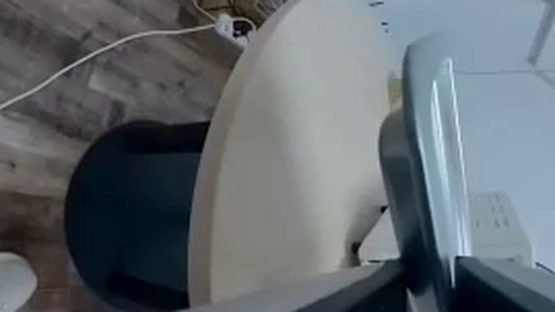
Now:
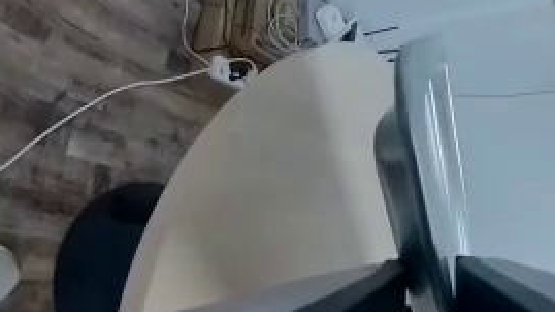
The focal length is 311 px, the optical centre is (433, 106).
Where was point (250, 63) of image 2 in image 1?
[251, 23]
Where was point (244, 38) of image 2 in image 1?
[247, 0]
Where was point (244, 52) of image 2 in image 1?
[246, 13]
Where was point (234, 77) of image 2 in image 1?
[236, 34]
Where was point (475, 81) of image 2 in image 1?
[450, 58]
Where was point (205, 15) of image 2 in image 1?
out of view
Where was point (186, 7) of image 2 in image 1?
out of view
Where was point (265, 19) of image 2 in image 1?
out of view
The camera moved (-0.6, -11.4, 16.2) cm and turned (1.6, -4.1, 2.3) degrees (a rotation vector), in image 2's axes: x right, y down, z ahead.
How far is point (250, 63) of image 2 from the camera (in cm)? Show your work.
Match in image 1: (251, 23)
Lens distortion: too large to triangulate
Estimated depth ~ 98.7 cm
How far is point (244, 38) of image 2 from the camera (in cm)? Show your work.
Match in image 1: (247, 0)
Lens distortion: too large to triangulate
Estimated depth ~ 94.8 cm
